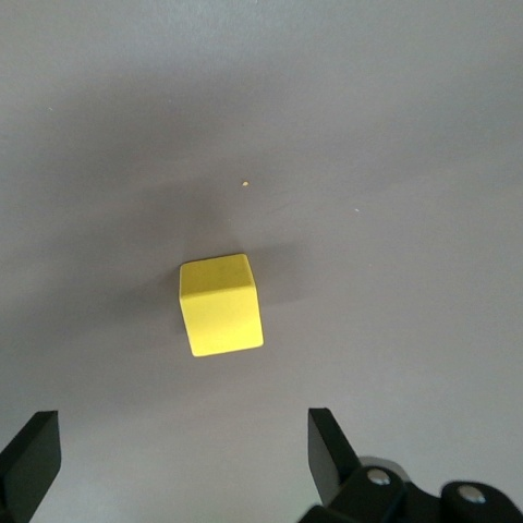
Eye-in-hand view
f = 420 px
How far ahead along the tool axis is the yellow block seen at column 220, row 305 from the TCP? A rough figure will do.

0.11 m.

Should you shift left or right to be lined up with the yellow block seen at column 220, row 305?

Right.

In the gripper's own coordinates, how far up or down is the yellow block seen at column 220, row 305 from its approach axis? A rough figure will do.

0.02 m up.

